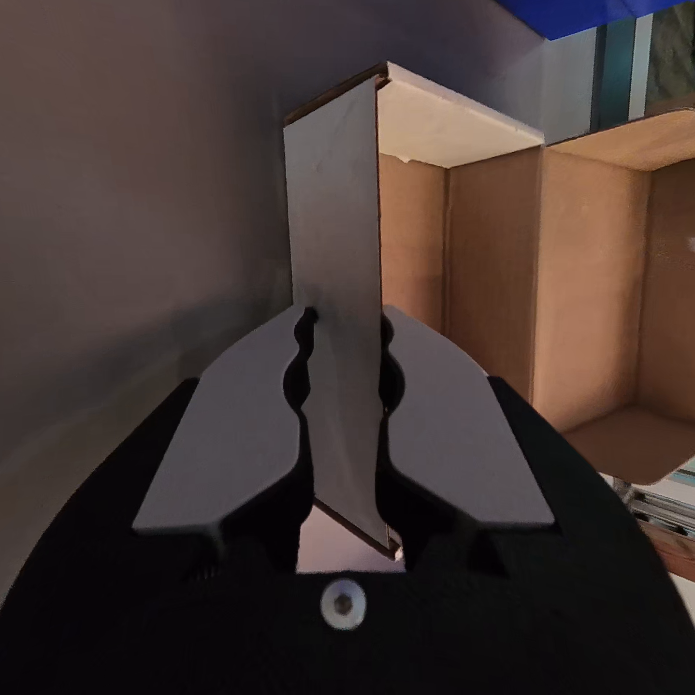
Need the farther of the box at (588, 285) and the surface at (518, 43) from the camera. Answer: surface at (518, 43)
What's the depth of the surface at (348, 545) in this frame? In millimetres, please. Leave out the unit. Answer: 198
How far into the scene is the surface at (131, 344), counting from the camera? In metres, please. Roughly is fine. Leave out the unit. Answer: 0.12
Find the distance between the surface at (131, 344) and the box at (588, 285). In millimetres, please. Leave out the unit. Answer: 215
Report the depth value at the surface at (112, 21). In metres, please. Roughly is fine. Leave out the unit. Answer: 0.11
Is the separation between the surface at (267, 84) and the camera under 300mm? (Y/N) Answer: Y
